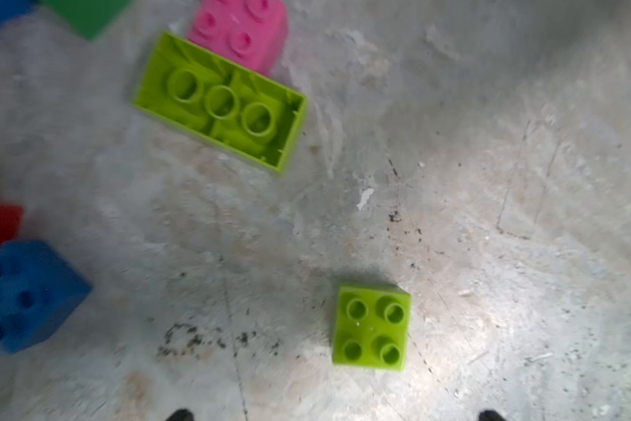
Camera distance of the small square lime-green four-stud brick located at (373,309)?
Options: 9 centimeters | 15 centimeters
15 centimeters
Camera distance of the blue brick located at (19,296)?
Options: 30 centimeters | 14 centimeters
14 centimeters
Camera distance of the pink four-stud brick located at (240,27)?
Options: 57 centimeters | 15 centimeters | 29 centimeters | 113 centimeters
15 centimeters
Does the small square lime-green four-stud brick located at (373,309) measure less than 6 centimeters from side to side?
Options: No | Yes
Yes
In the actual world, the blue brick located at (19,296) is how far from the pink four-stud brick located at (240,27)?
Options: 9 centimeters | 14 centimeters | 6 centimeters
14 centimeters
